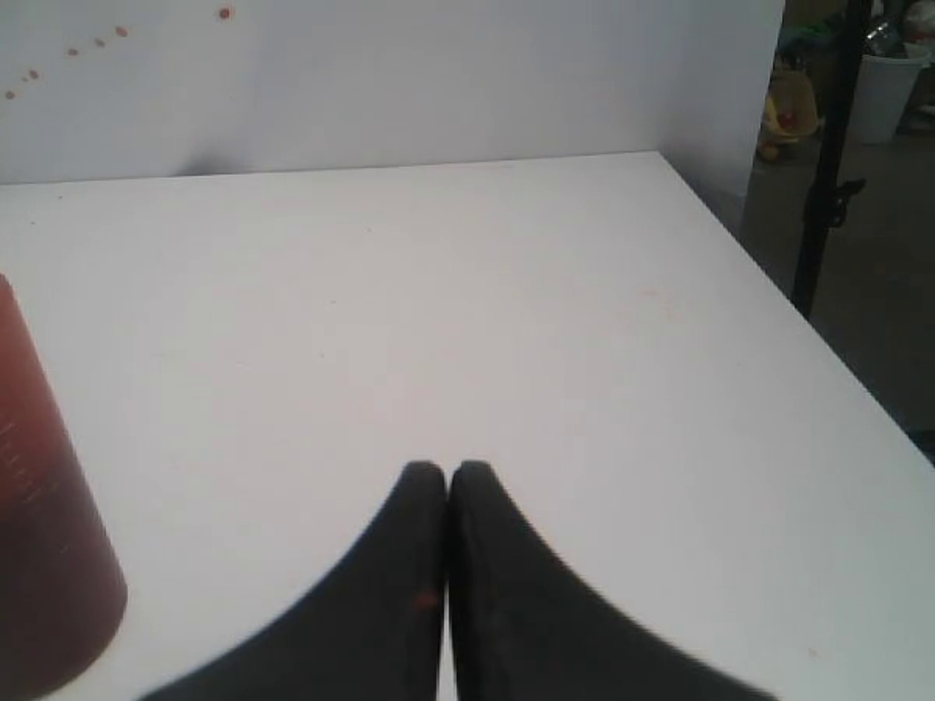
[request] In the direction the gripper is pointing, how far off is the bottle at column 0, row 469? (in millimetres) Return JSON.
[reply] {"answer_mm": 110}
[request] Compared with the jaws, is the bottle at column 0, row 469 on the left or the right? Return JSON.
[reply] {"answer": "left"}
